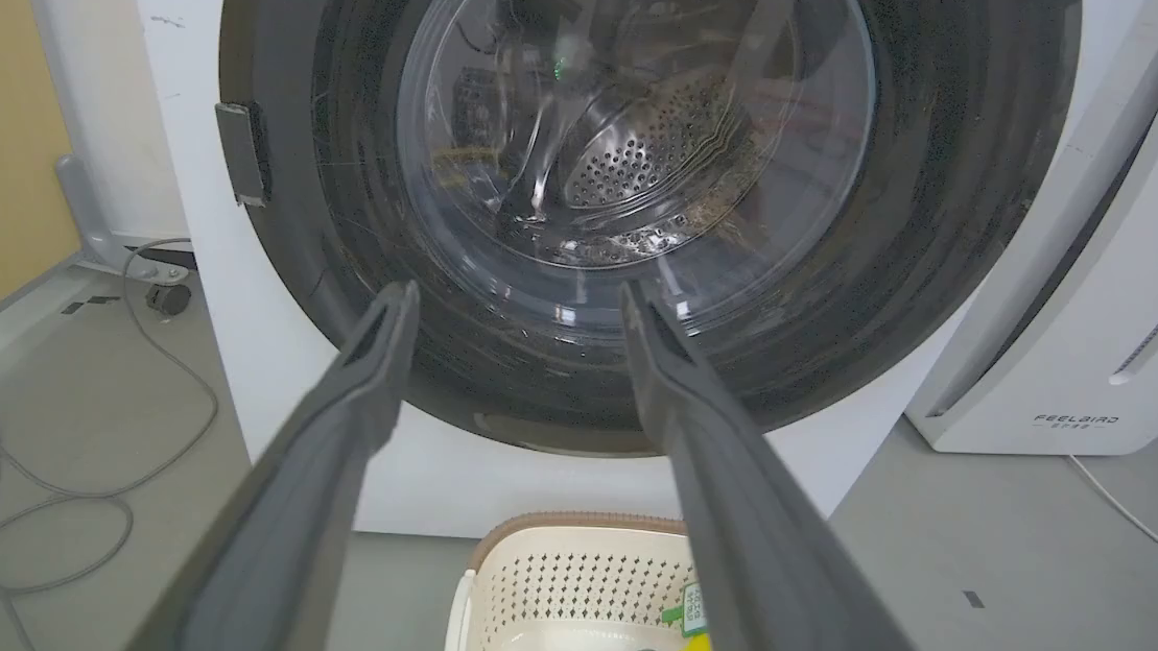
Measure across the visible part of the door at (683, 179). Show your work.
True size ~ 48.8 cm
Edge pixels: (231, 179), (1041, 179)
Size in pixels = 1041 - 231 = 810 px
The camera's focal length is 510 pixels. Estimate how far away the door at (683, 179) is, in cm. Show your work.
Distance from the camera = focal length * true size / size in pixels = 510 * 48.8 / 810 = 30.7 cm
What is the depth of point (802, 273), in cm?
37.7
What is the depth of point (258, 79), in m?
0.29
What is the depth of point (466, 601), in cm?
38.3
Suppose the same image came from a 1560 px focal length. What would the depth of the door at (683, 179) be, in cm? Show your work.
Distance from the camera = focal length * true size / size in pixels = 1560 * 48.8 / 810 = 94.0 cm
